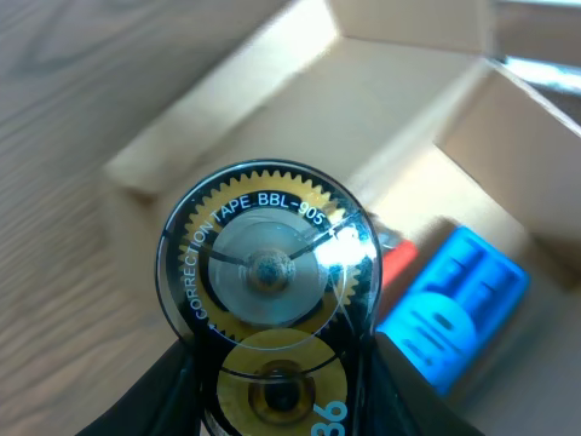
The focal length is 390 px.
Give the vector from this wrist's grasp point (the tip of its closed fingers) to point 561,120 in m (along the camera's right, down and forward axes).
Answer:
(0.130, -0.079, 0.090)

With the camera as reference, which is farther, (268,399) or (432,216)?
(432,216)

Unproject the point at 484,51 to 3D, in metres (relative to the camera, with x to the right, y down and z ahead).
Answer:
(0.095, -0.081, 0.195)

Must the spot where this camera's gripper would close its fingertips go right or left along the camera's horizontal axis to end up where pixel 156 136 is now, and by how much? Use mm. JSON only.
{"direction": "left", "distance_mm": 87}

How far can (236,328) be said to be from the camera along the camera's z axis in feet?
0.277

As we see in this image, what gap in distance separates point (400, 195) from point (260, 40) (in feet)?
0.475

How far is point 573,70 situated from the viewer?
0.296 metres

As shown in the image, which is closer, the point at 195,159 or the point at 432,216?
the point at 432,216

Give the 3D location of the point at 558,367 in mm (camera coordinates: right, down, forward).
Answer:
(138, 77, 206)

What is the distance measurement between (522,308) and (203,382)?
0.248 meters

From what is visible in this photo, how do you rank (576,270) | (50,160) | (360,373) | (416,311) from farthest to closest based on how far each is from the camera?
1. (50,160)
2. (576,270)
3. (416,311)
4. (360,373)

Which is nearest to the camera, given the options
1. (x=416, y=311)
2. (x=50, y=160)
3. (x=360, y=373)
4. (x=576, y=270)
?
(x=360, y=373)

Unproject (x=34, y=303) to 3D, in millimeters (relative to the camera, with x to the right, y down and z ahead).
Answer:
(-191, 64, 283)

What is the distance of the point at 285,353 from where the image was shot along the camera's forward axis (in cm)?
8.4

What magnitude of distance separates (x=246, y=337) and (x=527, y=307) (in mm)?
245

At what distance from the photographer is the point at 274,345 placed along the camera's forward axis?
84mm

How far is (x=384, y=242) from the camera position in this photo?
0.834 ft

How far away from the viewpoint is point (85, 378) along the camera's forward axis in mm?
270

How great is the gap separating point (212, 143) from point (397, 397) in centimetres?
26.4

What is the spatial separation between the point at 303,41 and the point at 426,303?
0.652 feet

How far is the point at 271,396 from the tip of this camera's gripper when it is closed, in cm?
1.2

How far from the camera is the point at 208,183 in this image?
3.44 inches

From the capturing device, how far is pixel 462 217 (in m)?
0.276

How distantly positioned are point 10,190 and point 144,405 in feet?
1.049

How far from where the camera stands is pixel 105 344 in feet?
0.899

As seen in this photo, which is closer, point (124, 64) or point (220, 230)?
point (220, 230)

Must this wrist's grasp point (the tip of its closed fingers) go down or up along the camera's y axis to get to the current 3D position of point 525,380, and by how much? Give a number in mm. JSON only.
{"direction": "down", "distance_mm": 55}
